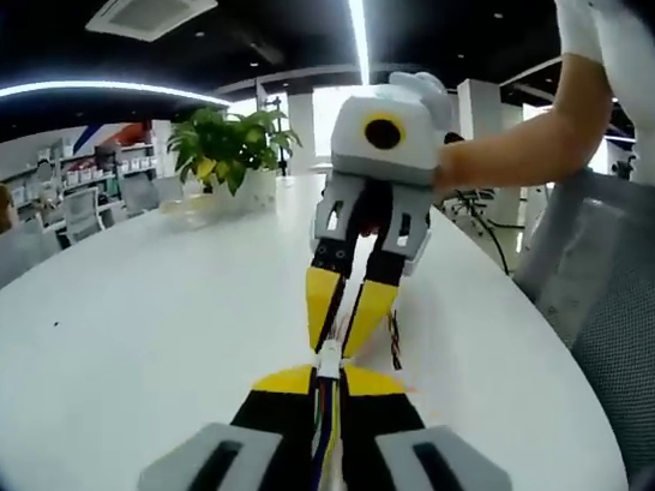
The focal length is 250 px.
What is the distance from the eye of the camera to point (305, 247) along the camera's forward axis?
0.410m

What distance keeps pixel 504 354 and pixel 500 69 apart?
542.1cm

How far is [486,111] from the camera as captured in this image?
3.710 m

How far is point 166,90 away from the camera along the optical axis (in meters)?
3.439

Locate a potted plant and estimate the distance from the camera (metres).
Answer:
(228, 150), 0.591 metres

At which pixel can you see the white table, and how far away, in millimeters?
(130, 347), 178 millimeters

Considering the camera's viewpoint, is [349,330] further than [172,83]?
No

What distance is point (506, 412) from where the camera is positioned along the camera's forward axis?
106mm

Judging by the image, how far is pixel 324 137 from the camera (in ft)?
17.489

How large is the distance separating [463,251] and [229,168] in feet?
1.801

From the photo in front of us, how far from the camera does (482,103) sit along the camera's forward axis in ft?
12.072

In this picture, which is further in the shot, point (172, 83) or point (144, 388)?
point (172, 83)

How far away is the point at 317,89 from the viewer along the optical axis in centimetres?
504.2

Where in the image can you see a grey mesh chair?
(646, 347)

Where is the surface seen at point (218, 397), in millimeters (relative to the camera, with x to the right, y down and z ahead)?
(-76, 106, 142)

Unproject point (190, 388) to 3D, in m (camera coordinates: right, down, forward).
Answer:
(-0.103, 0.105, 0.146)

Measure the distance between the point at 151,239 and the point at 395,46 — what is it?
4.692 meters

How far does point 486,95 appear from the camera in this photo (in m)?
3.590

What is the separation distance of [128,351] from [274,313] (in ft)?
0.524

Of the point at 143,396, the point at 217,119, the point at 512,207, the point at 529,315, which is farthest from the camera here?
the point at 512,207
